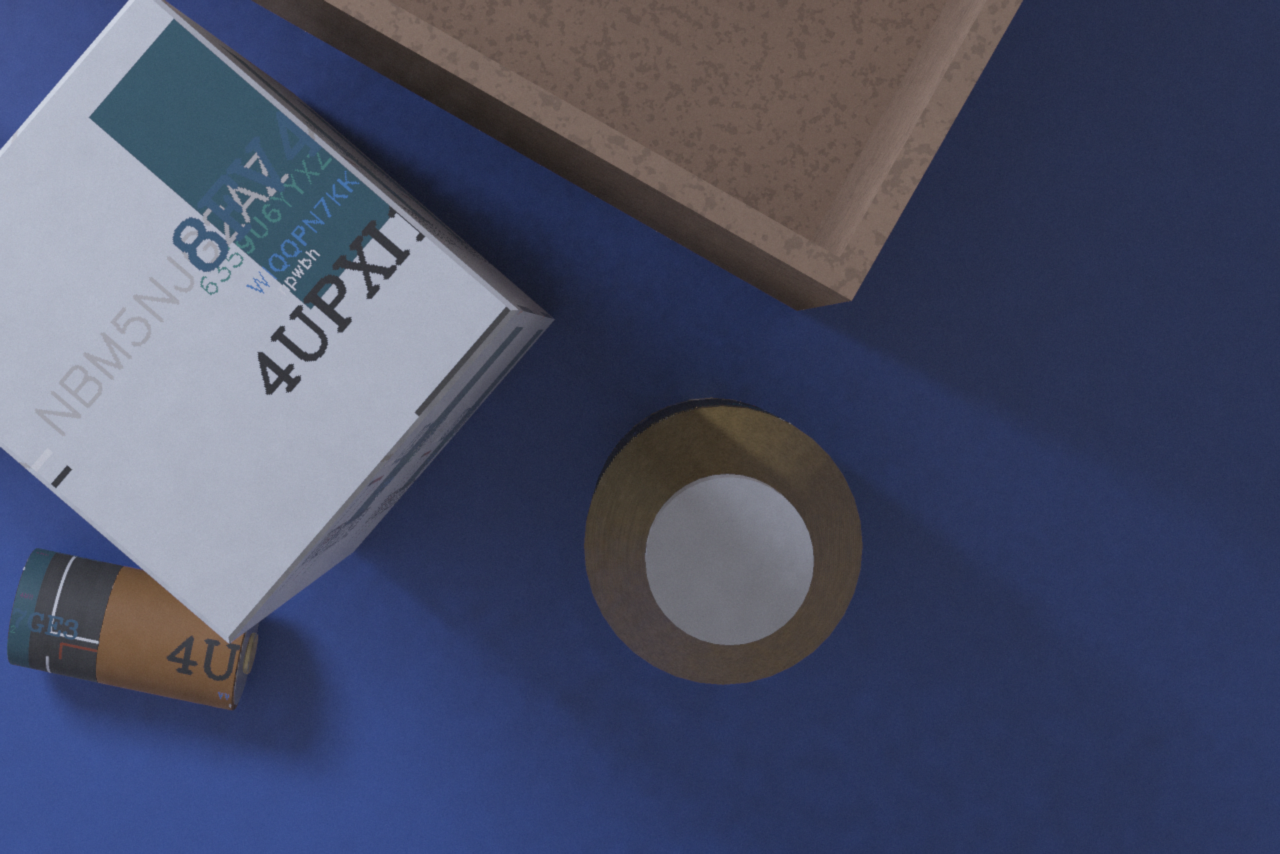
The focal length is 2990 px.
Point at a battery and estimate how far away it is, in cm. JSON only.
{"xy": [122, 632], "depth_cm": 63.9}
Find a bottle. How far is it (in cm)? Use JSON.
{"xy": [721, 542], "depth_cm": 53.3}
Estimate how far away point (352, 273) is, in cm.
46.0
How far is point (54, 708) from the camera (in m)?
0.666
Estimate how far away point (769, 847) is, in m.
0.667
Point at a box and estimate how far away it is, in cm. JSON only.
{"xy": [228, 319], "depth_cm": 46.0}
